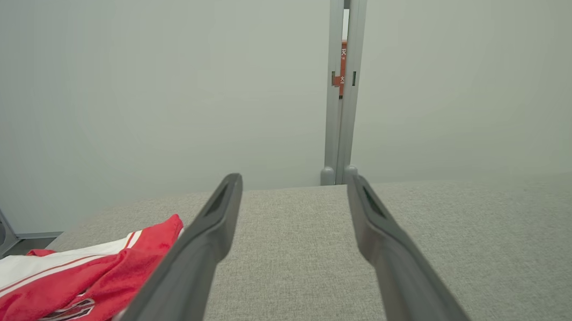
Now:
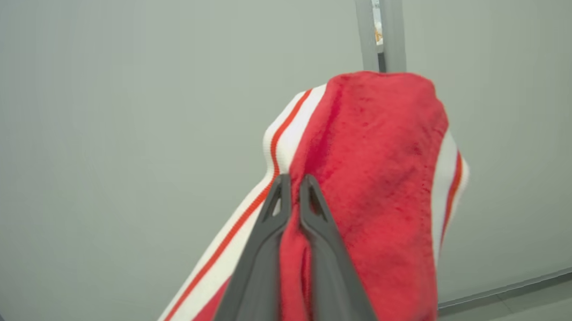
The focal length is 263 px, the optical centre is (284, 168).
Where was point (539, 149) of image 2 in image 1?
[457, 76]
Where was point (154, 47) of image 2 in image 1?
out of view
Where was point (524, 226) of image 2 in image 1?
[435, 146]
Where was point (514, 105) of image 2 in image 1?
[442, 29]
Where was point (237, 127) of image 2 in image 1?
[198, 0]
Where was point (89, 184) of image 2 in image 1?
[51, 35]
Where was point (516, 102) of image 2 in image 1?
[444, 27]
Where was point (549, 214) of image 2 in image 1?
[457, 139]
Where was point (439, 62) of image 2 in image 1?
out of view
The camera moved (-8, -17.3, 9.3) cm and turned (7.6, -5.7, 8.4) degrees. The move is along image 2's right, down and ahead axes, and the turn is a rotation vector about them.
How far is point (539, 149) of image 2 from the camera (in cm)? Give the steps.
In image 1: (457, 76)
Lens distortion: too large to triangulate
Estimated depth ≈ 55.0 cm
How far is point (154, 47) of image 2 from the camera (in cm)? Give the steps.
In image 1: out of view, so can't triangulate
Estimated depth ≈ 46.5 cm
